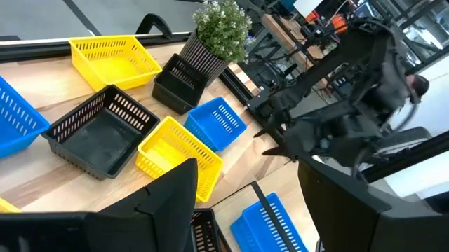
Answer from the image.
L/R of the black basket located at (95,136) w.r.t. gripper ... left
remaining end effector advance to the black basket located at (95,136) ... 27.2 cm
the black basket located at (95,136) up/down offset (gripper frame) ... down 9.5 cm
